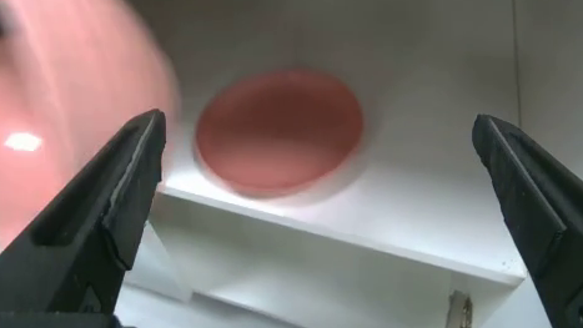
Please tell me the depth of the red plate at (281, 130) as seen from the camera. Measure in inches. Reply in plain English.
The red plate at (281, 130) appears at a camera distance of 17.1 inches.

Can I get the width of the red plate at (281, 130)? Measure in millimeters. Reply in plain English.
Measured across, the red plate at (281, 130) comes to 176 millimeters.

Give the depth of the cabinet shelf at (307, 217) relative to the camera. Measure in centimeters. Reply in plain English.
The depth of the cabinet shelf at (307, 217) is 37.7 centimeters.

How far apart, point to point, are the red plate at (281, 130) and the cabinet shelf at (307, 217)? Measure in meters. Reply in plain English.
Measured in 3D, the distance from the red plate at (281, 130) to the cabinet shelf at (307, 217) is 0.102 meters.

